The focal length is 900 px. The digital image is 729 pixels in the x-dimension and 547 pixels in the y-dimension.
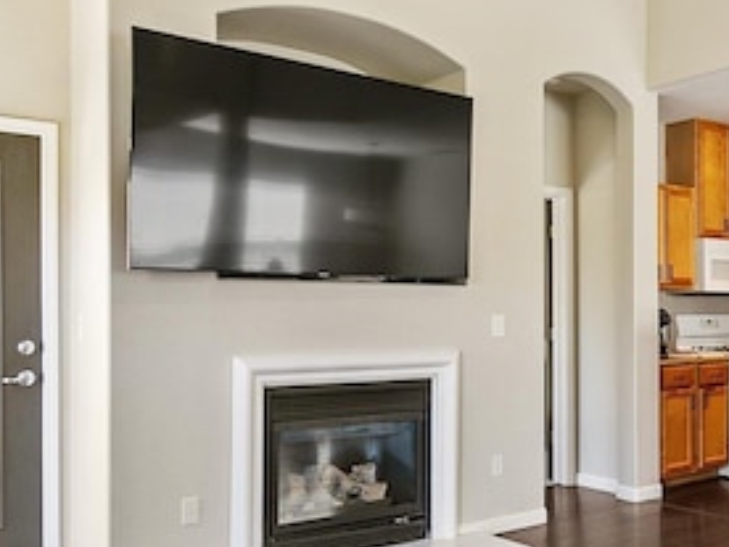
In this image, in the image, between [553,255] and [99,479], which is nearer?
[99,479]

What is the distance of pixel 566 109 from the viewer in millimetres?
6365

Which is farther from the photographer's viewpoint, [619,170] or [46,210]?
[619,170]

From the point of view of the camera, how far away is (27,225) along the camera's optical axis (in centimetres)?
463

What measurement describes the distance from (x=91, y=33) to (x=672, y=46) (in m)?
3.51

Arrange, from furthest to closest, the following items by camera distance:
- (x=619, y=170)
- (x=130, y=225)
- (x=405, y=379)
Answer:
(x=619, y=170) → (x=405, y=379) → (x=130, y=225)

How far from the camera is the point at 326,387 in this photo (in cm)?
454

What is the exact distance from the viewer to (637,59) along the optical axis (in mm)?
5867

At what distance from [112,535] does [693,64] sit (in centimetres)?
426

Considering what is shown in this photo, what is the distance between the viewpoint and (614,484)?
19.5ft

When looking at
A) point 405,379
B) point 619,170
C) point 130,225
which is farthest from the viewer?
point 619,170

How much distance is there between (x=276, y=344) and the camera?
4429 millimetres

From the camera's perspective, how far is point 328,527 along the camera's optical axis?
14.9ft

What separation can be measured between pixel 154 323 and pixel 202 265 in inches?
12.7

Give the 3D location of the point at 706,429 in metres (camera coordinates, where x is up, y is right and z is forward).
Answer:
(-1.12, 2.43, 6.11)

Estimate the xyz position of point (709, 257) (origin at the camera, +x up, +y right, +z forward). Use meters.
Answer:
(0.12, 2.61, 6.51)

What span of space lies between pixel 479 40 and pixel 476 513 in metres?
2.65

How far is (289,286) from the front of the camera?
4.48 meters

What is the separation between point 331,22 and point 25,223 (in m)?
1.75

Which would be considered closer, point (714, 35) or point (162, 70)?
point (162, 70)

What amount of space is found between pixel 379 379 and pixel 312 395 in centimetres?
36

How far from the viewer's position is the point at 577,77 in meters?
5.65

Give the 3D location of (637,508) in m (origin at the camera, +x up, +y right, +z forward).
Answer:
(-1.49, 1.72, 5.48)
